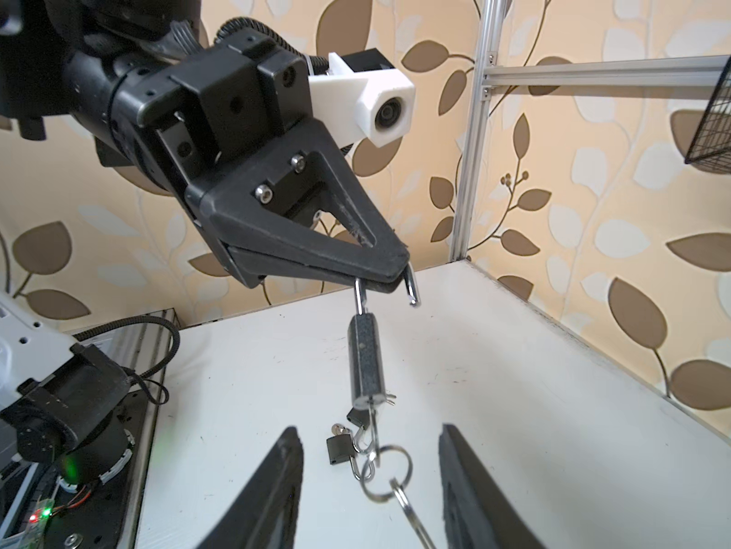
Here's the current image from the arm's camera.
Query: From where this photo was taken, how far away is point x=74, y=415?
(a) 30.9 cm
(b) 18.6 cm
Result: a
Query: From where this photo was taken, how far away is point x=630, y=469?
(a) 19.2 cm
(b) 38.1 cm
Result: b
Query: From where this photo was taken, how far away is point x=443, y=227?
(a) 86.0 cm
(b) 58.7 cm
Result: a
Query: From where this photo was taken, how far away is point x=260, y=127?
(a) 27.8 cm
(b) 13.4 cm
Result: b
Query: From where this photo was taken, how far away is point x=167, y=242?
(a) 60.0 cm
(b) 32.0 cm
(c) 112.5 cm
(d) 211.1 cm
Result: a
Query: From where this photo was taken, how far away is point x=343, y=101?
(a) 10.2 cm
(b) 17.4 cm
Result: b
